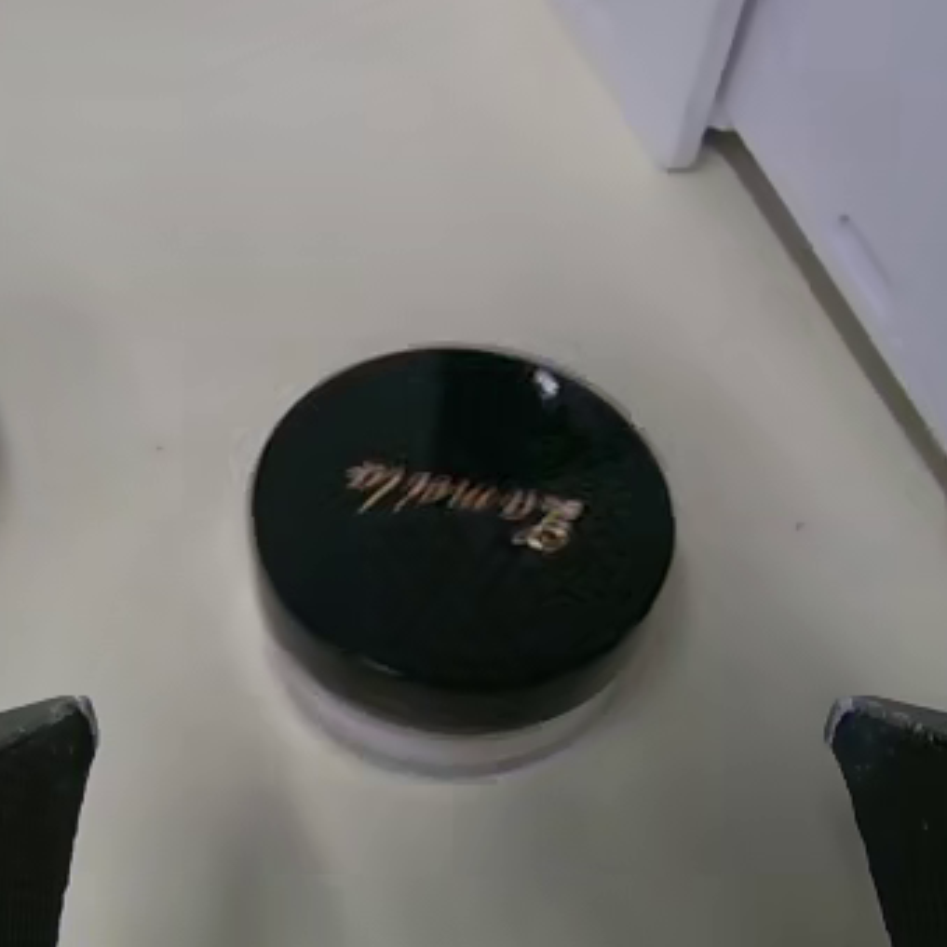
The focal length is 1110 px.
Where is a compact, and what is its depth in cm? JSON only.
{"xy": [459, 512], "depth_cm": 13.1}
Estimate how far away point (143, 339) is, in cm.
17.9
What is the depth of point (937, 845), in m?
0.084
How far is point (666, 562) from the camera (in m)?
0.130
